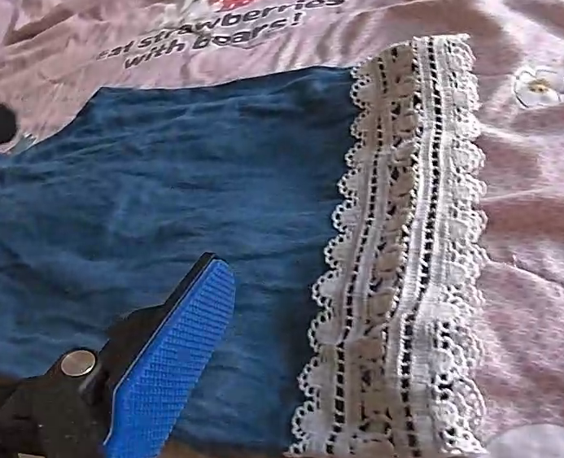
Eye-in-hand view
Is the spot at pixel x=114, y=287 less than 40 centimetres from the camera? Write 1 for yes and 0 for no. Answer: 1
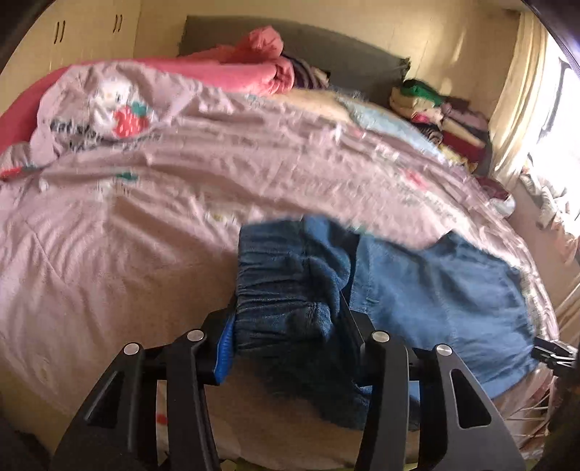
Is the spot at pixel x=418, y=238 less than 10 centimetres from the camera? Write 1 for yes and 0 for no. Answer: 0
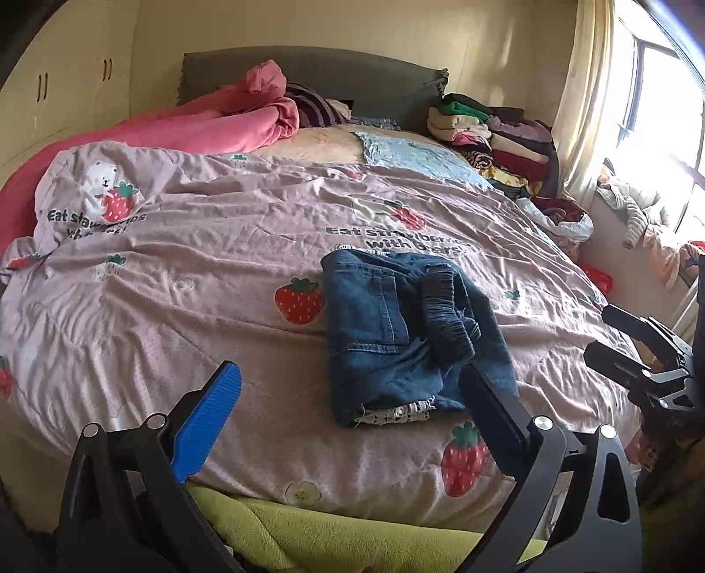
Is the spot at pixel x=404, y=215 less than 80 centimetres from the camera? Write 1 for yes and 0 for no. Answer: 1
